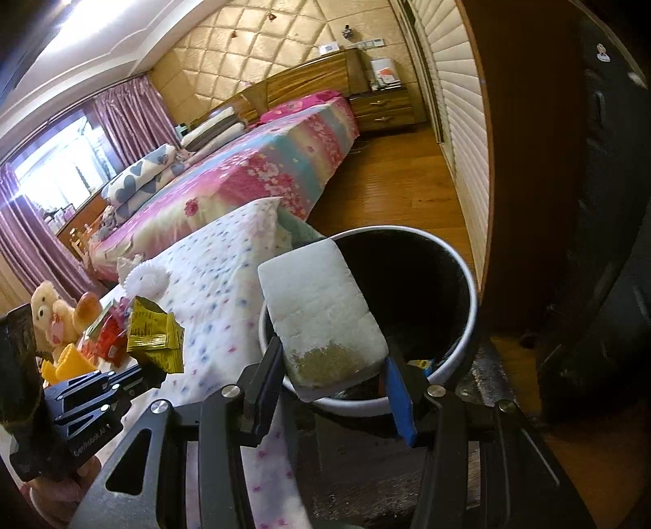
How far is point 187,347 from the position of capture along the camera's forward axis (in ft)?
0.711

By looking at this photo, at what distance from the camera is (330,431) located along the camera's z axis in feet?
1.133

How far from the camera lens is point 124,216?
4.225ft

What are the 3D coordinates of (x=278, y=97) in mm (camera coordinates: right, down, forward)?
(-509, -1760, 1925)

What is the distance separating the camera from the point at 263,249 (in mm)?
317

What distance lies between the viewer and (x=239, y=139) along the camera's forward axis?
1384 mm

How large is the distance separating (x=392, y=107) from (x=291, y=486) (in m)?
2.274

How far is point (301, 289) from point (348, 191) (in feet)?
4.396

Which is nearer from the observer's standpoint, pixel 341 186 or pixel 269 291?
pixel 269 291

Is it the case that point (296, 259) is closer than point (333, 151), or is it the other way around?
point (296, 259)

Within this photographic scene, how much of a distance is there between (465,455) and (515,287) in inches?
21.36

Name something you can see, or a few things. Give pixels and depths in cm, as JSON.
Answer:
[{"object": "white foam block", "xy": [322, 313], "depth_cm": 11.7}]

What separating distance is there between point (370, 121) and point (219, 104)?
5.595ft

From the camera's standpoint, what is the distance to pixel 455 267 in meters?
0.210

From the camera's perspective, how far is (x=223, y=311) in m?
0.233

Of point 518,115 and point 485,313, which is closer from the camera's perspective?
point 518,115

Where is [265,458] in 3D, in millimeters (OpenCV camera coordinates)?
(-46, 124, 139)

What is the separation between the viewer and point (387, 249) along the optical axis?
0.273m
